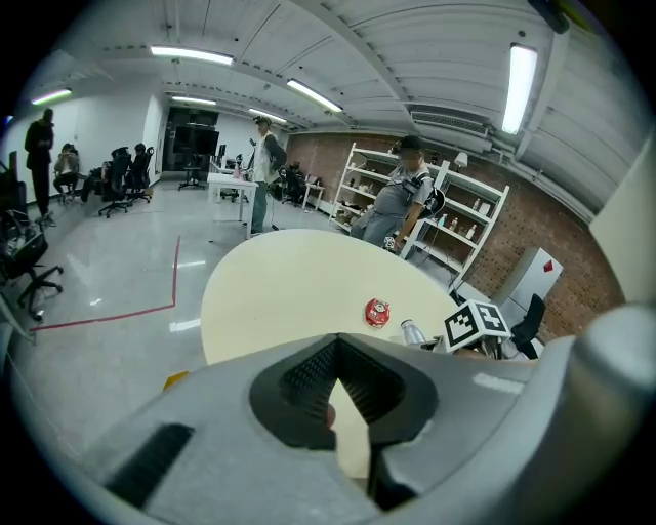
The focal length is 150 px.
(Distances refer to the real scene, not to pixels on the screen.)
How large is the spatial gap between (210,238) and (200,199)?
2159 millimetres

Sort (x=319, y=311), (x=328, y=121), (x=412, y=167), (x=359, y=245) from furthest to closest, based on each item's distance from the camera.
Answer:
(x=328, y=121), (x=412, y=167), (x=359, y=245), (x=319, y=311)

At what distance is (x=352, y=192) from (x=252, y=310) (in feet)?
12.983

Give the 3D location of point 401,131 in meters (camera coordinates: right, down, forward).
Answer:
(1.495, -2.815, 2.675)

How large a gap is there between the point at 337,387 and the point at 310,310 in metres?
0.191

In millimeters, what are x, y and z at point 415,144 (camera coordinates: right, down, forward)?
(658, -923, 983)

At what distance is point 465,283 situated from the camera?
228.2 cm

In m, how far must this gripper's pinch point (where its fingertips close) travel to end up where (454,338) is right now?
0.204

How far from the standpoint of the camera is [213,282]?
1.077 ft

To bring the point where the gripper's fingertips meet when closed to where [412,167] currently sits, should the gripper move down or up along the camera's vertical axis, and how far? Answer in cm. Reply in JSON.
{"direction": "up", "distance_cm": 84.5}

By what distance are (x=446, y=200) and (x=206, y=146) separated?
5871 mm

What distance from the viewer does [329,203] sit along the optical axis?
444.8cm

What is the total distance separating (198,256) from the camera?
4.407ft

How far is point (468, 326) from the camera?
0.574ft

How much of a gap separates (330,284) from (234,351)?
0.330 meters

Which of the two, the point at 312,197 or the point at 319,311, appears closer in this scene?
the point at 319,311

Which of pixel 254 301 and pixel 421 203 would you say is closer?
pixel 254 301

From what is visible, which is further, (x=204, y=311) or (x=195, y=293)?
(x=195, y=293)

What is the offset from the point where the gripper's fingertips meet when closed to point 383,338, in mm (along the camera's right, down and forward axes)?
(121, 151, 249)

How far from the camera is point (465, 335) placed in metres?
0.171

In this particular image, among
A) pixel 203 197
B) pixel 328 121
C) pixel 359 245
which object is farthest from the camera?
pixel 328 121

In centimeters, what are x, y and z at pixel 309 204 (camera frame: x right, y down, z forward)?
(-82.1, -183.4, 499.3)

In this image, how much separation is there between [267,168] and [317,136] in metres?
4.143

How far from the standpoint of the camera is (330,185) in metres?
4.348

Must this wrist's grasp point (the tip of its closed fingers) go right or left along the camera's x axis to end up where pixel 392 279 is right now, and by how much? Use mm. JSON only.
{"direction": "right", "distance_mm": 252}

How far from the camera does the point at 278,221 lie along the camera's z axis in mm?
2911

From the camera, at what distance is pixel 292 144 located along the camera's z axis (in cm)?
548.5
